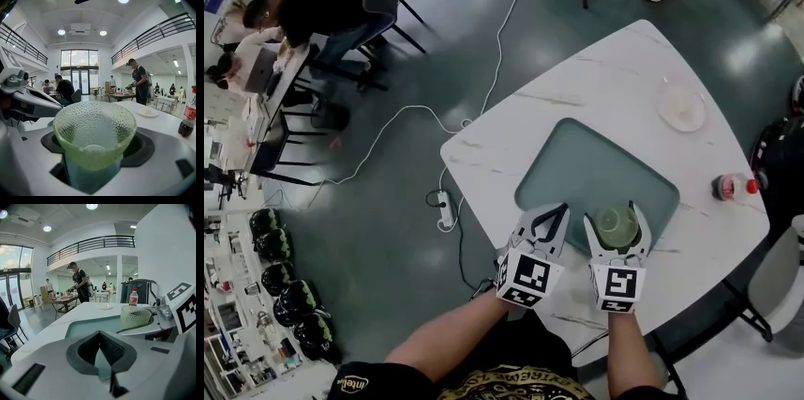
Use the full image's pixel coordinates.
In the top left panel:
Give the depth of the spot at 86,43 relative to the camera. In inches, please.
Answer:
approximately 150.2 inches
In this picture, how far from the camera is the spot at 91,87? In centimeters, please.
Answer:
approximately 534.6 centimeters
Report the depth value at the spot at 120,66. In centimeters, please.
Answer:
approximately 388.1 centimeters
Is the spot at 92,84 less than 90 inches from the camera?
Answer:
no
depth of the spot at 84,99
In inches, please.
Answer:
approximately 162.9 inches
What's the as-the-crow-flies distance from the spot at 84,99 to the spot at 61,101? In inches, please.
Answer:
approximately 108.5 inches
